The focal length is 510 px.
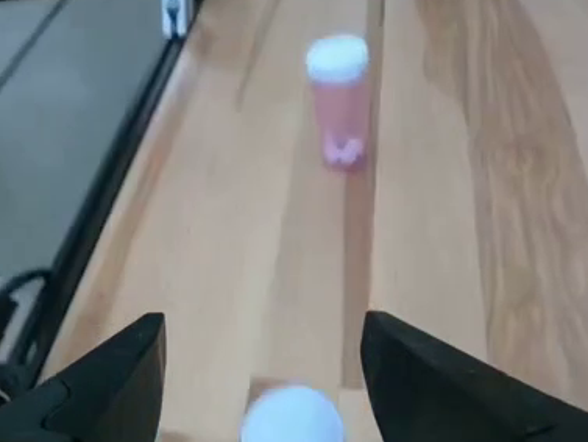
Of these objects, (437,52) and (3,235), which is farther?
(3,235)

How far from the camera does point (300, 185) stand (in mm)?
268

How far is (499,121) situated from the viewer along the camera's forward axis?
27.6 cm

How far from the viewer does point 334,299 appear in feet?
0.729

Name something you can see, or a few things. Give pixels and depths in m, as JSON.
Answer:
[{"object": "pink medicine bottle", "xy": [294, 438], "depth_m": 0.127}]

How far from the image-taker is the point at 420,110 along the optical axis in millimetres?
291

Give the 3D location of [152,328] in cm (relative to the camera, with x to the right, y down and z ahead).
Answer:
(-2.6, 2.0, 9.0)

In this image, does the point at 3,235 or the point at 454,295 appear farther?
the point at 3,235

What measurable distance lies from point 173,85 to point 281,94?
0.267 feet

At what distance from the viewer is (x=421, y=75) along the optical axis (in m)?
0.309

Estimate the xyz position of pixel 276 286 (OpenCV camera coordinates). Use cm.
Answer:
(-0.8, 3.0, 23.1)

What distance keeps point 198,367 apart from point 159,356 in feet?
0.407

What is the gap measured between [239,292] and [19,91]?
2.138 metres

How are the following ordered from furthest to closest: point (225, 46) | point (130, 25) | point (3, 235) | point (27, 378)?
point (3, 235) > point (130, 25) > point (225, 46) > point (27, 378)

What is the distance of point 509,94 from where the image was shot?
28.8cm

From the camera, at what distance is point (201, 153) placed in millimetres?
296

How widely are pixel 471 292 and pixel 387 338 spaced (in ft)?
0.439

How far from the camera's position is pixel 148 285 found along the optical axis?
0.792 ft
